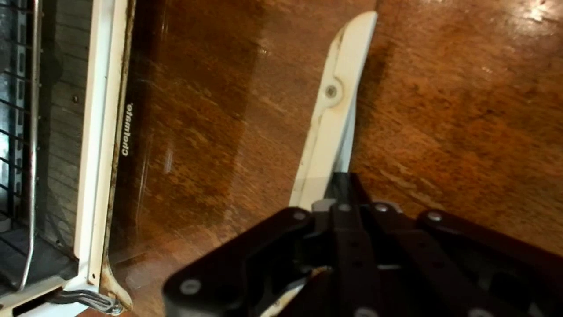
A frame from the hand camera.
The screw @ [331, 92] and the spot at [46, 35]: which one is nearer to the camera?
Answer:
screw @ [331, 92]
The spot at [38, 43] and the pale door handle @ [321, 132]: which one is nearer to the camera?
Answer:
pale door handle @ [321, 132]
The spot at [237, 248] and the spot at [497, 157]: which one is nearer to the camera?
Answer:
spot at [237, 248]
The spot at [325, 78] and the spot at [242, 76]: which one is nearer to the camera?
Answer:
spot at [325, 78]
